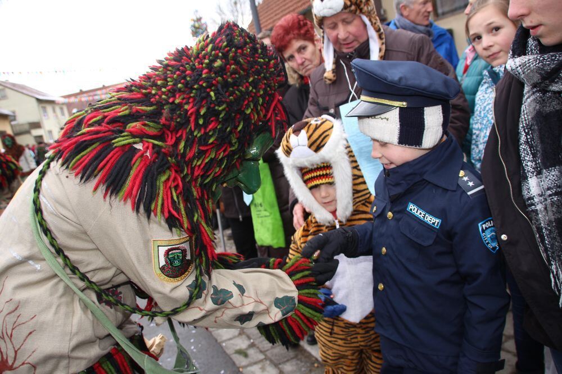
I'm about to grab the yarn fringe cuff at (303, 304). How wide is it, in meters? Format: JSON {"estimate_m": 0.16}
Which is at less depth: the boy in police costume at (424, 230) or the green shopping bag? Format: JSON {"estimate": "boy in police costume"}
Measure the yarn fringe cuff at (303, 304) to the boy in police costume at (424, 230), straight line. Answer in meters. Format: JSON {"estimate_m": 0.34}
